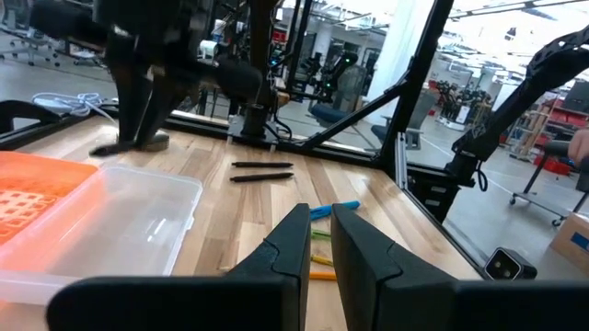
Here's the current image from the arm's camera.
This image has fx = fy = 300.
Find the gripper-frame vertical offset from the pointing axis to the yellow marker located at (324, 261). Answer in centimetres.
It's 19.0 cm down.
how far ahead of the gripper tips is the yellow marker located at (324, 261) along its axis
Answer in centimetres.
Roughly 22.5 cm ahead of the tips.
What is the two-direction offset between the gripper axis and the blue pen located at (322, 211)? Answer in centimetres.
The gripper should go 3.2 cm right and 18.4 cm down.
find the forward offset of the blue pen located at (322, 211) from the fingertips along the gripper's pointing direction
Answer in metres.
That'd be 0.349 m.
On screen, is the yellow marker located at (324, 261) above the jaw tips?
No.
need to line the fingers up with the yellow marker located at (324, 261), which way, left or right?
Right, that's it.
